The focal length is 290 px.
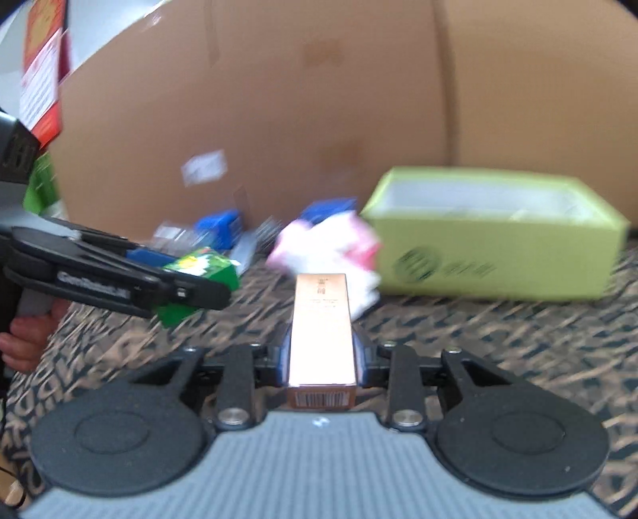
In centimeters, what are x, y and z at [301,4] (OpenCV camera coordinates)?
(-2.7, -36.6, 31.1)

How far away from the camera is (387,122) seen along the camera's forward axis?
37.9 cm

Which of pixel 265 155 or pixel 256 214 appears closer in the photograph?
pixel 265 155

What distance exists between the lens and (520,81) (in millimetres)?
285

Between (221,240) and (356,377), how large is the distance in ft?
1.329

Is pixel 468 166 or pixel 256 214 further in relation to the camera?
pixel 256 214

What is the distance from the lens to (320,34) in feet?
1.089

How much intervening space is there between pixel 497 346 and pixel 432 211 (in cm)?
23.4

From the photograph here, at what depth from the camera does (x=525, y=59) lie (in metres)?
0.265

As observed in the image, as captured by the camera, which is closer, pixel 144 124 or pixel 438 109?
pixel 438 109

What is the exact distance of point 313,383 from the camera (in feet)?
0.309

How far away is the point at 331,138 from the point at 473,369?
15.39 inches

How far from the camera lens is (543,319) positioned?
225 millimetres

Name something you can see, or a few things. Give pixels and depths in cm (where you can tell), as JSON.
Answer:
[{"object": "long copper-coloured box", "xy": [323, 327], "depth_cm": 12.0}, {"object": "open lime-green box", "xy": [498, 267], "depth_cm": 25.3}, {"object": "green box", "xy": [203, 267]}]

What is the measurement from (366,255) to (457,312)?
0.355 ft

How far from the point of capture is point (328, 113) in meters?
0.390

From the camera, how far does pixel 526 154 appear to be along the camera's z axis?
333 millimetres

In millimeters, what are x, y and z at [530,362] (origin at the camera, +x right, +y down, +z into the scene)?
(169, 85, 183)
